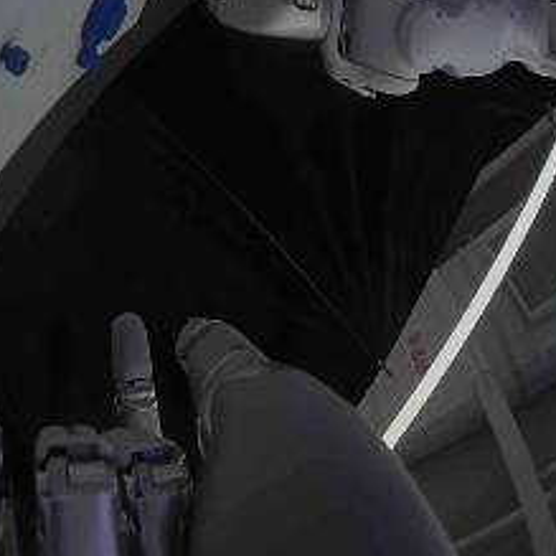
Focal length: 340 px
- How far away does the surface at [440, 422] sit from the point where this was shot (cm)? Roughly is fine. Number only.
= 228
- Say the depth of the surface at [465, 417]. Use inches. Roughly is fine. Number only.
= 88
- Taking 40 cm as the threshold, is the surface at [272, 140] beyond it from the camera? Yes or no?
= Yes
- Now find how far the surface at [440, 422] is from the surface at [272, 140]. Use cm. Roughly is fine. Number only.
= 214
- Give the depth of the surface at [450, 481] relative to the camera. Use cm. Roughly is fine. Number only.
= 220
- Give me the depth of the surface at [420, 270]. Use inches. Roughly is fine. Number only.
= 52
